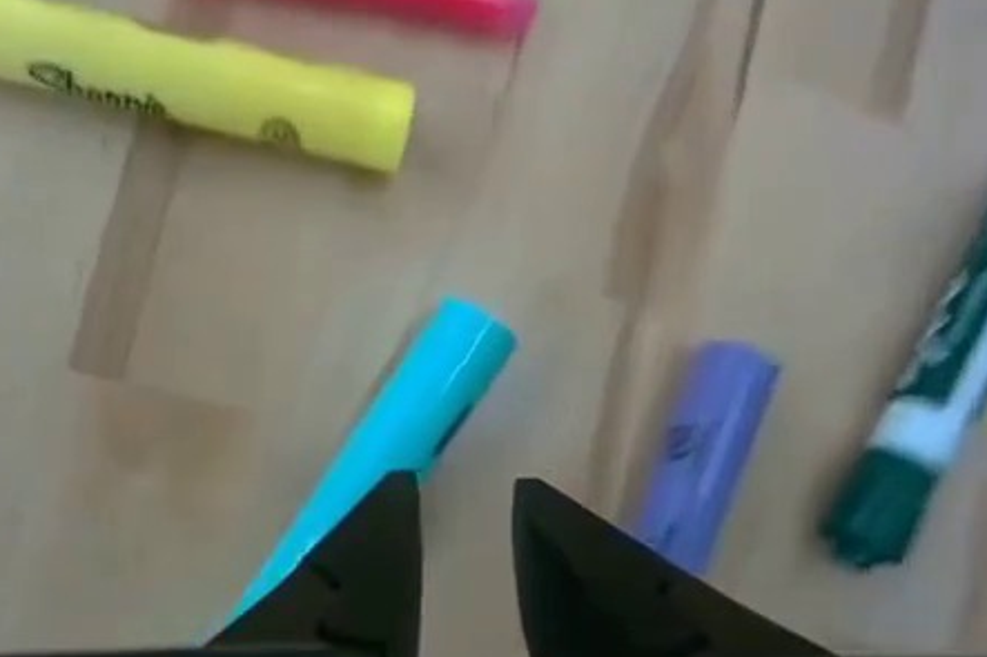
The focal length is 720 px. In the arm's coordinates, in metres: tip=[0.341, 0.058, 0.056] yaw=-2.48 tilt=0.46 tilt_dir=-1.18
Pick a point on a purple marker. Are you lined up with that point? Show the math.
Purple marker: pixel (705, 446)
Going straight down, the gripper lands at: (427, 489)
Gap right in the picture ≈ 0.058 m
Gap up in the picture ≈ 0.009 m
Picture right, in the arm's axes = (cos(yaw), sin(yaw)) = (cos(-2.48), sin(-2.48)) = (-0.789, -0.614)
Picture up, in the arm's axes = (-sin(yaw), cos(yaw)) = (0.614, -0.789)
Move = gap right × picture right + gap up × picture up = 0.058 × (-0.789, -0.614) + 0.009 × (0.614, -0.789) = (-0.040, -0.043) m
Goal = tip + move = (0.341, 0.058) + (-0.040, -0.043) = (0.301, 0.015) m
Length of the move = √((-0.040)² + (-0.043)²) = 0.059 m
Lined up (within 0.02 m)? 0.059 ≥ 0.02, so no
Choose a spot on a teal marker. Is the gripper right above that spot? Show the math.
Teal marker: pixel (386, 437)
Going straight down, the gripper lands at: (427, 489)
Gap right in the picture ≈ -0.010 m
Gap up in the picture ≈ 0.012 m
Picture right, in the arm's axes = (cos(yaw), sin(yaw)) = (cos(-2.48), sin(-2.48)) = (-0.789, -0.614)
Picture up, in the arm's axes = (-sin(yaw), cos(yaw)) = (0.614, -0.789)
Move = gap right × picture right + gap up × picture up = -0.010 × (-0.789, -0.614) + 0.012 × (0.614, -0.789) = (0.015, -0.003) m
Goal = tip + move = (0.341, 0.058) + (0.015, -0.003) = (0.356, 0.055) m
Length of the move = √(0.015² + (-0.003)²) = 0.015 m
Lined up (within 0.02 m)? 0.015 < 0.02, so yes
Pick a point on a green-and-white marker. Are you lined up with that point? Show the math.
Green-and-white marker: pixel (950, 339)
Going straight down, the gripper lands at: (427, 489)
Gap right in the picture ≈ 0.120 m
Gap up in the picture ≈ 0.034 m
Picture right, in the arm's axes = (cos(yaw), sin(yaw)) = (cos(-2.48), sin(-2.48)) = (-0.789, -0.614)
Picture up, in the arm's axes = (-sin(yaw), cos(yaw)) = (0.614, -0.789)
Move = gap right × picture right + gap up × picture up = 0.120 × (-0.789, -0.614) + 0.034 × (0.614, -0.789) = (-0.074, -0.101) m
Goal = tip + move = (0.341, 0.058) + (-0.074, -0.101) = (0.267, -0.043) m
Length of the move = √((-0.074)² + (-0.101)²) = 0.125 m
Lined up (within 0.02 m)? 0.125 ≥ 0.02, so no
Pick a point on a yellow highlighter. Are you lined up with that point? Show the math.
Yellow highlighter: pixel (137, 74)
Going straight down, the gripper lands at: (427, 489)
Gap right in the picture ≈ -0.058 m
Gap up in the picture ≈ 0.080 m
Picture right, in the arm's axes = (cos(yaw), sin(yaw)) = (cos(-2.48), sin(-2.48)) = (-0.789, -0.614)
Picture up, in the arm's axes = (-sin(yaw), cos(yaw)) = (0.614, -0.789)
Move = gap right × picture right + gap up × picture up = -0.058 × (-0.789, -0.614) + 0.080 × (0.614, -0.789) = (0.095, -0.028) m
Goal = tip + move = (0.341, 0.058) + (0.095, -0.028) = (0.436, 0.030) m
Length of the move = √(0.095² + (-0.028)²) = 0.099 m
Lined up (within 0.02 m)? 0.099 ≥ 0.02, so no
